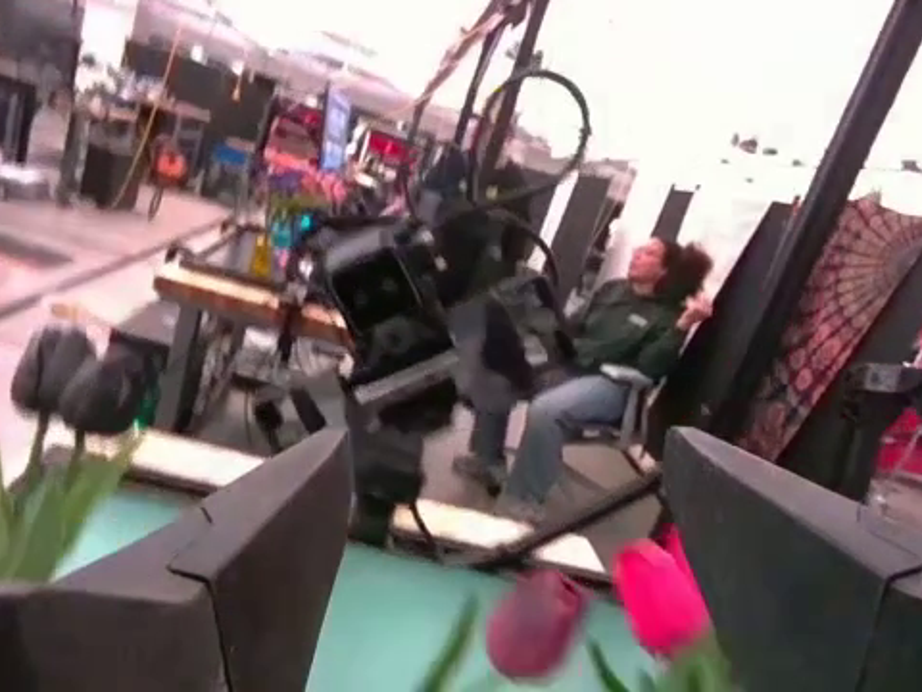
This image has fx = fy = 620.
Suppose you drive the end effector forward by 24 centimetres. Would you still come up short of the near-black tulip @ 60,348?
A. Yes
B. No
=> B
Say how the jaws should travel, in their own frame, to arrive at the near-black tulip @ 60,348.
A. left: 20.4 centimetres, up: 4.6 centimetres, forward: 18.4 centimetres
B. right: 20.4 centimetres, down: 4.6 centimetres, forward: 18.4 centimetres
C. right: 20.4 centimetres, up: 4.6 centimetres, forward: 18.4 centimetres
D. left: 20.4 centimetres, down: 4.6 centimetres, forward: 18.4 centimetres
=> D
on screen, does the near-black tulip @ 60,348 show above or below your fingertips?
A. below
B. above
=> B
